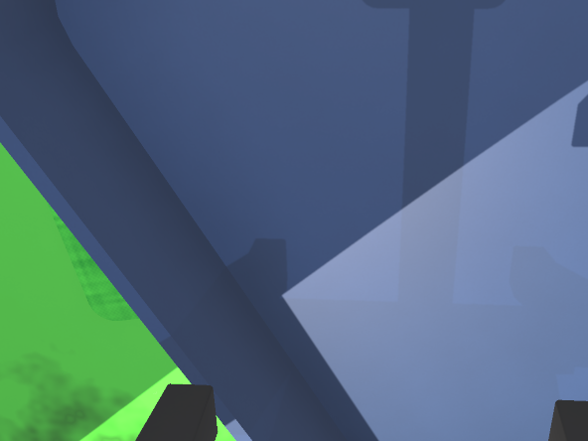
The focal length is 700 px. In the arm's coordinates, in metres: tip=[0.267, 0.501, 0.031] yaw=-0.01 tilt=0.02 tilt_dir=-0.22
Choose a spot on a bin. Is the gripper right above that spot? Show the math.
Bin: at (424, 215)
Where the gripper would land: (383, 200)
Gap right in the picture ≈ 0.015 m
Gap up in the picture ≈ -0.006 m
Picture right, in the arm's axes = (cos(yaw), sin(yaw)) = (cos(-0.01), sin(-0.01)) = (1.000, -0.010)
Picture up, in the arm's axes = (-sin(yaw), cos(yaw)) = (0.010, 1.000)
Move = gap right × picture right + gap up × picture up = 0.015 × (1.000, -0.010) + (-0.006) × (0.010, 1.000) = (0.015, -0.006) m
New position = tip + move = (0.267, 0.501) + (0.015, -0.006) = (0.282, 0.495) m
Distance to move = √(0.015² + (-0.006)²) = 0.016 m
Lined up (within 0.02 m)? 0.016 < 0.02, so yes
